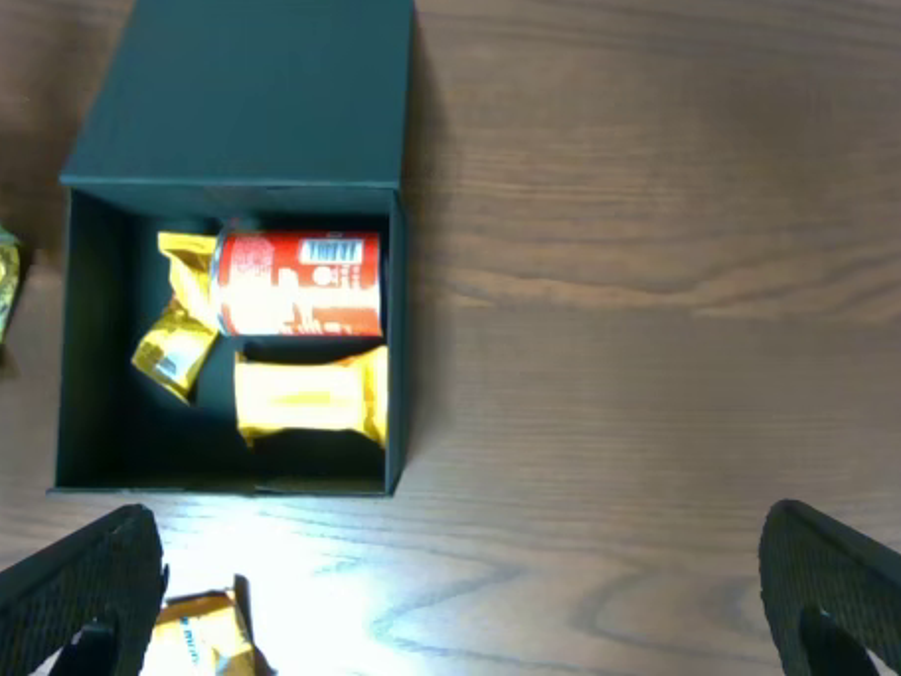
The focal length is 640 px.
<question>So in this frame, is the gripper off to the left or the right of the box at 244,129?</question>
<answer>Right</answer>
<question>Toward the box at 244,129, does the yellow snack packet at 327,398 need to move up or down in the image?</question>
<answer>Up</answer>
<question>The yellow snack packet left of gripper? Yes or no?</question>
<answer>Yes</answer>
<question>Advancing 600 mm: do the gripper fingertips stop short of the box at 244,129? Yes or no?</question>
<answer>No</answer>
